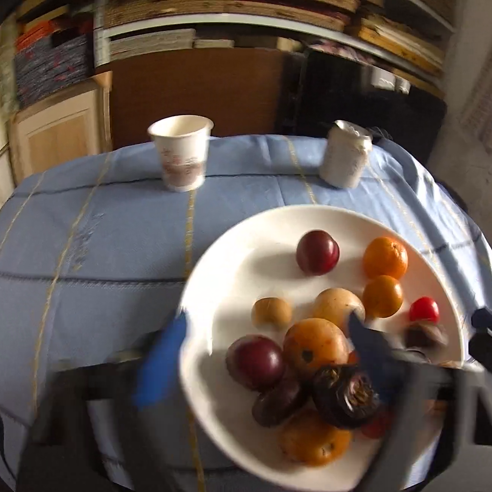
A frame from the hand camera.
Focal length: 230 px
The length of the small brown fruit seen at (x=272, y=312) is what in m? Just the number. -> 0.032
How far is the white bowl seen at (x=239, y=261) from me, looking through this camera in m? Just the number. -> 0.196
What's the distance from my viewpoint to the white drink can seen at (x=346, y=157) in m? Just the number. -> 0.288
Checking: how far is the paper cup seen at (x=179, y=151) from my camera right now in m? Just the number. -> 0.233
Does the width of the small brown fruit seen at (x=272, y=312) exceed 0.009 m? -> Yes
